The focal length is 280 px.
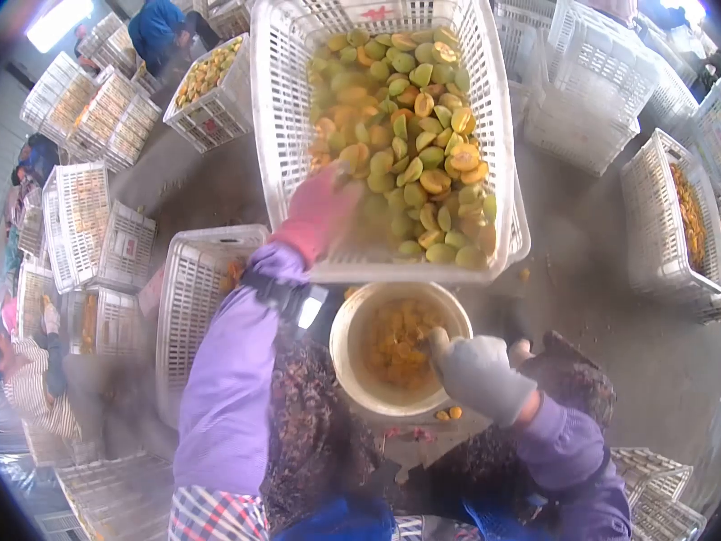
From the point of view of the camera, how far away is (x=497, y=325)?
0.651 metres

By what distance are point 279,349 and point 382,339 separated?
0.397 m

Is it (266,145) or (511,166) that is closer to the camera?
(511,166)

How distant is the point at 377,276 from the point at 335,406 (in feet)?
0.682

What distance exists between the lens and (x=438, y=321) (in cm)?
62.4

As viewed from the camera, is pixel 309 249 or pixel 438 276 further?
pixel 438 276

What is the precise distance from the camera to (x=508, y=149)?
0.307 meters

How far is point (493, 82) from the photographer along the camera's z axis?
281 mm

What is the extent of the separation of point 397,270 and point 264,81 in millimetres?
381

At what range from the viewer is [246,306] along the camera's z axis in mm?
266

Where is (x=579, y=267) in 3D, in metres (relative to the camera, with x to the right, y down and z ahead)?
(0.681, -0.013, 0.665)

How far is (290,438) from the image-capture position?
306mm

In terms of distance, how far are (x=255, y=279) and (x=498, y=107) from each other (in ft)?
1.239

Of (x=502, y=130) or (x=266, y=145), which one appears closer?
(x=502, y=130)

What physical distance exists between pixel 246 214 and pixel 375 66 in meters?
0.664

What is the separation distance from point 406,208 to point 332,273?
0.558 feet

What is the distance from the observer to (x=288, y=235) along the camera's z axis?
314 mm

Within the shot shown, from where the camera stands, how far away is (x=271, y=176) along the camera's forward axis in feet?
1.289

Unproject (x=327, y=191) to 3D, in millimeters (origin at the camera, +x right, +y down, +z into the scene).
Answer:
(-43, -105, 353)

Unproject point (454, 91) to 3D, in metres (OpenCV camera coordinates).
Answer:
(0.176, -0.343, 0.426)

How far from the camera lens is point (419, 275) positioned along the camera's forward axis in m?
0.420
